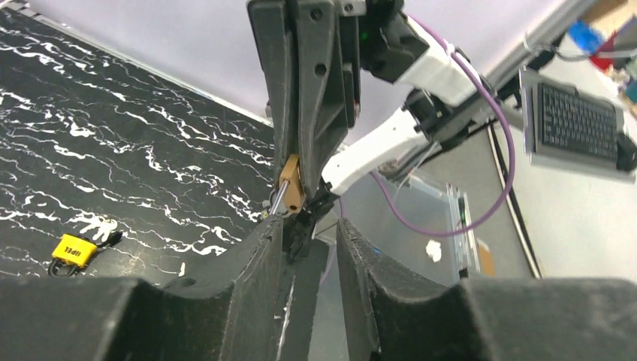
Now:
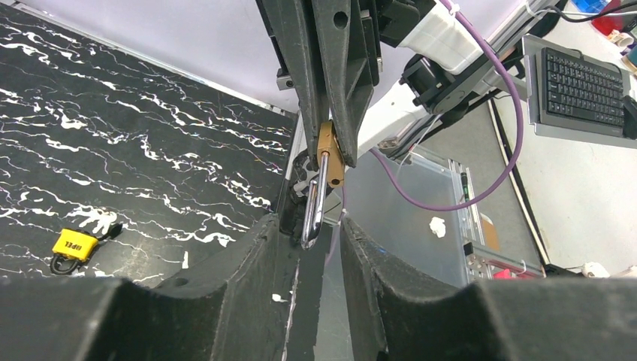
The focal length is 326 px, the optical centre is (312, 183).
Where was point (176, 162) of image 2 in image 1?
[179, 174]
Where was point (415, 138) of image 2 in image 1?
[414, 162]
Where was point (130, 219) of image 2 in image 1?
[130, 227]
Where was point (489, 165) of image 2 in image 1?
[487, 192]
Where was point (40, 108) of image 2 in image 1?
[51, 115]
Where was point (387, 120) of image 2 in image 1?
[387, 145]
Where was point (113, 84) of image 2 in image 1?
[123, 95]
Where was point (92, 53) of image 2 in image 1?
[105, 65]
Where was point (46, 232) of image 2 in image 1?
[47, 236]
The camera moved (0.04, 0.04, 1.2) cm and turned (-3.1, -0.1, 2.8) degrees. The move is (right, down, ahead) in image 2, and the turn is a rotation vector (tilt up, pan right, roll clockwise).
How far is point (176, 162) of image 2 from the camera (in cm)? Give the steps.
Same point in image 1: (179, 174)
Lens distortion: small
With the camera's turn undone = (179, 174) rotated by (3.1, 0.1, -2.8) degrees = (179, 163)
Parallax in x = 179 − 176 = 3 px, too small to triangulate
Estimated depth ≈ 64.6 cm
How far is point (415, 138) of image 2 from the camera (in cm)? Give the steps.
Same point in image 1: (414, 162)
Lens distortion: small
With the camera's turn undone = (414, 162) rotated by (3.1, 0.1, -2.8) degrees = (414, 139)
Parallax in x = 414 − 415 = -1 px, too small to triangulate
Estimated depth ≈ 85.4 cm
